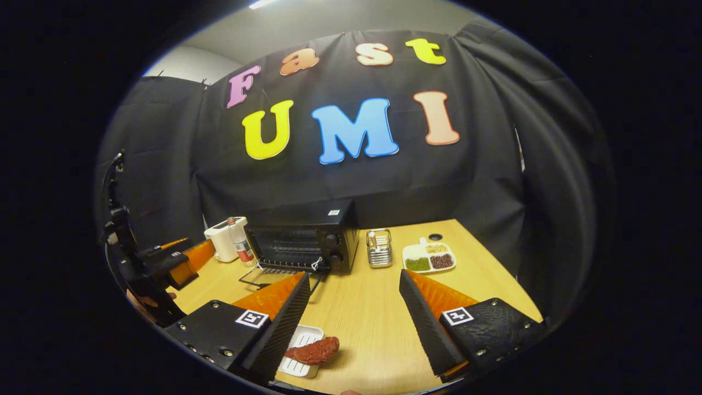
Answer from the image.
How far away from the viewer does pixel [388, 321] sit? 27.6 centimetres
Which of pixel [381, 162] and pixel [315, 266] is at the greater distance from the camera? pixel [381, 162]
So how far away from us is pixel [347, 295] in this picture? 38.4 centimetres
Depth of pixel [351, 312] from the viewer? 32.2 centimetres
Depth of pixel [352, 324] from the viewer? 28.3 centimetres
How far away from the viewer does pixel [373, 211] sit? 77.8 centimetres
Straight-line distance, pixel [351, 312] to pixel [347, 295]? 6.4 centimetres
